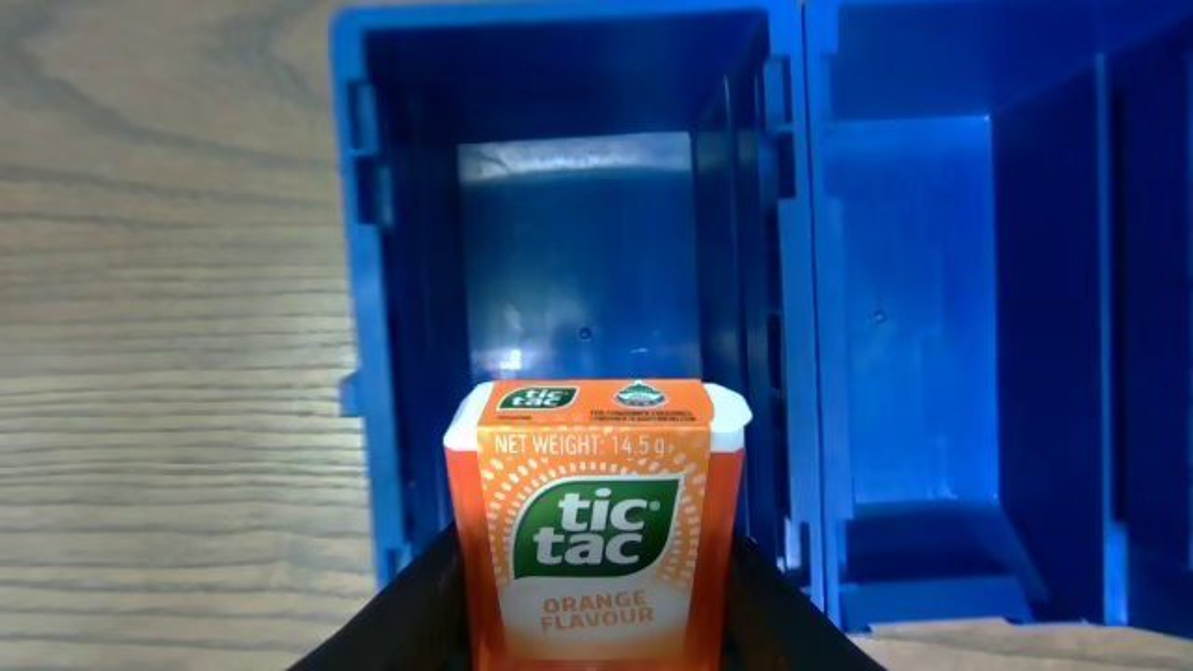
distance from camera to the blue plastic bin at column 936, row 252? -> 20.4 centimetres
